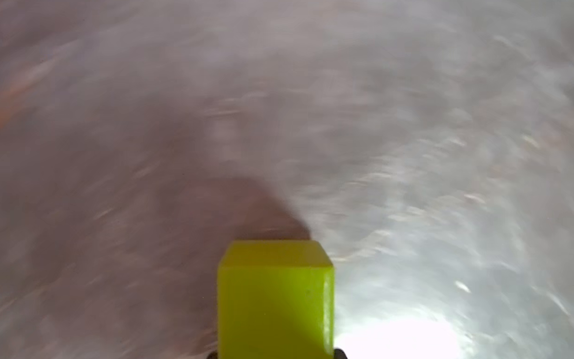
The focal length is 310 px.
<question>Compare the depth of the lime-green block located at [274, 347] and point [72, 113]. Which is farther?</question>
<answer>point [72, 113]</answer>
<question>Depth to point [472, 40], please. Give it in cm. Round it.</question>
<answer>about 11 cm</answer>
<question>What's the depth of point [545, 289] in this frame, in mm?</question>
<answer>about 118 mm</answer>
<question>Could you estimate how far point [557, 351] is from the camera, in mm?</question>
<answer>about 120 mm</answer>
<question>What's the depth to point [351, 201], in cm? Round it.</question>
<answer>about 11 cm</answer>
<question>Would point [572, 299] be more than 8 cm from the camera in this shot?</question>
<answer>yep</answer>
